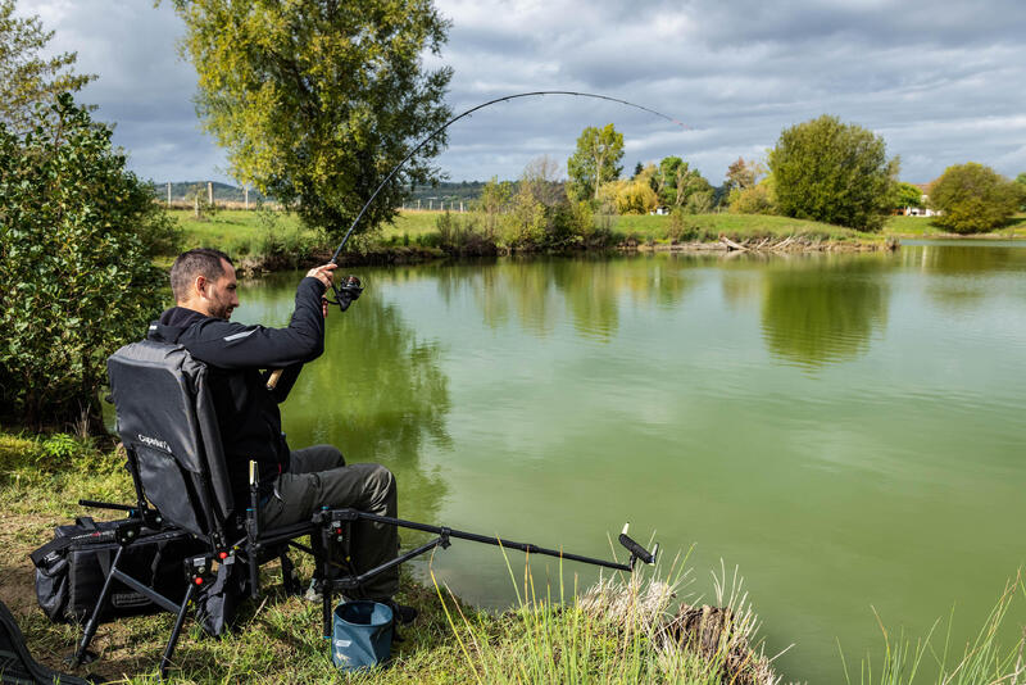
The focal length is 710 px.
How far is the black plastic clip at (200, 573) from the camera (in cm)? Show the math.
Edge pixels: (202, 555), (202, 587)
True span ≈ 11.8 cm
Span in pixels = 587 − 555 = 32 px
Depth = focal length × true span ÷ span in pixels = 710 × 11.8 ÷ 32 = 261.8 cm
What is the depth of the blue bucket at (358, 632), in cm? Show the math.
Edge pixels: (359, 600), (359, 671)
True span ≈ 27.0 cm
Span in pixels = 671 − 600 = 71 px
Depth = focal length × true span ÷ span in pixels = 710 × 27.0 ÷ 71 = 270.0 cm
